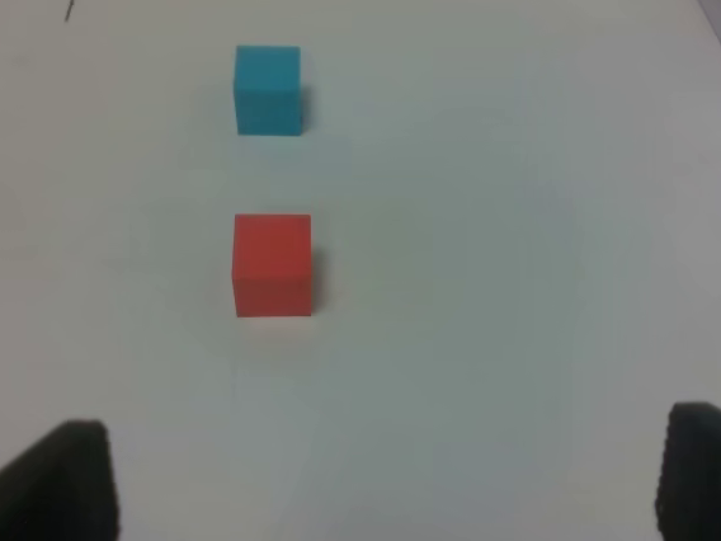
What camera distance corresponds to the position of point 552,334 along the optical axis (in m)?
0.423

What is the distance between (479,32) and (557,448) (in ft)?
1.096

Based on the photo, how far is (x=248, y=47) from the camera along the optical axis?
0.485 m

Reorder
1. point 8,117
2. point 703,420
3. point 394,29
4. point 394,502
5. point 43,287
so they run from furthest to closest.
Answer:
1. point 394,29
2. point 8,117
3. point 43,287
4. point 394,502
5. point 703,420

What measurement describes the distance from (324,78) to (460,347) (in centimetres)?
23.1

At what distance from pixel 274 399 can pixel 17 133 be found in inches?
9.92

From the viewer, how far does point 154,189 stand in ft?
1.539

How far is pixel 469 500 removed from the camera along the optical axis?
14.31 inches

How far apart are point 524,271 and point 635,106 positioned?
17.6 cm

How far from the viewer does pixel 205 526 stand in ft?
1.146

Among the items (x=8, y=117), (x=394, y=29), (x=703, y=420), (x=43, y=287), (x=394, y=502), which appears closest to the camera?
(x=703, y=420)

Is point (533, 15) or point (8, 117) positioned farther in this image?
point (533, 15)

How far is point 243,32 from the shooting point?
567mm

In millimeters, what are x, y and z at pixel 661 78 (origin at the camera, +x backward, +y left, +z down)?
(-562, -217, -139)

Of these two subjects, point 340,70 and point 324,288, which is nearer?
point 324,288

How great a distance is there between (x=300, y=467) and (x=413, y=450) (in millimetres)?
55

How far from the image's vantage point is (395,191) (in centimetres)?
48.0

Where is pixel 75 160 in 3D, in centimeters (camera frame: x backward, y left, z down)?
(-48.0, 17.6, -6.8)

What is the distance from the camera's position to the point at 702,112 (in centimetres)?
54.2

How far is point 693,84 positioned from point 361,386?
1.140 feet

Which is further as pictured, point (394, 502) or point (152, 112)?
point (152, 112)

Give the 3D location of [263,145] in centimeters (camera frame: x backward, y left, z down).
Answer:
(-49.8, 6.3, -8.1)

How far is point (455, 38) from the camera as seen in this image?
0.577 metres
